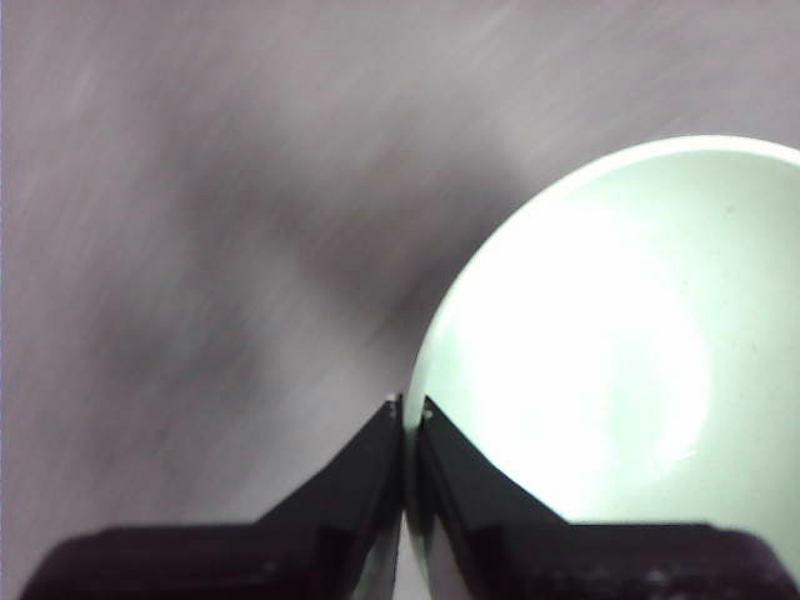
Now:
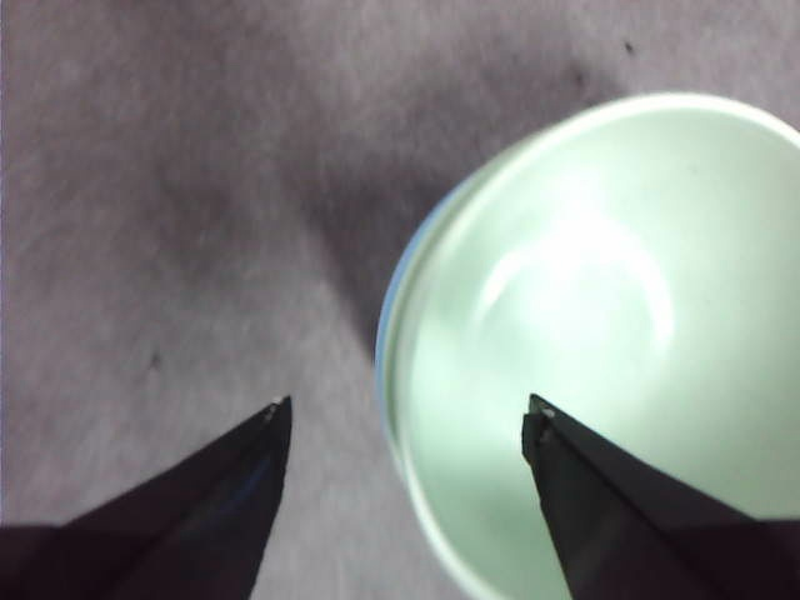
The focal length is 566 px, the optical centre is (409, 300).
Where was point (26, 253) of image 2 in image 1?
[315, 252]
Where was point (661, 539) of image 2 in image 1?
on the gripper
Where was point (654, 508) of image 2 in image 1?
on the gripper
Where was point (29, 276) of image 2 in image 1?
[313, 266]
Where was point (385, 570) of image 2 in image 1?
hidden
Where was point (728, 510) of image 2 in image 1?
on the gripper
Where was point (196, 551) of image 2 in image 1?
on the gripper
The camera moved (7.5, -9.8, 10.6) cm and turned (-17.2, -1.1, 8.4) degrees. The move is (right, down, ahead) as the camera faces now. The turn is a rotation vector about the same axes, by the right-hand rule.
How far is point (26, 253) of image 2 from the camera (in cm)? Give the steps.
Same point in image 1: (315, 252)
Lens distortion: small
Corrected for the turn = (315, 252) rotated by (17.2, 1.1, -8.4) degrees = (300, 87)
Disparity in x = 300 - 26 = 274 px
Pixels from centre = 300 - 409 = -109 px
Depth = (focal length × move right - pixels from centre × move ahead) / disparity = (566 × 7.5 - (-109) × 10.6) / 274 = (4245 - (-1155.4)) / 274 = 5400.4 / 274 = 19.7 cm
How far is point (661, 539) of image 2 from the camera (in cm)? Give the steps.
Same point in image 1: it moves with the camera, so can't triangulate
Estimated depth ≈ 7.8 cm
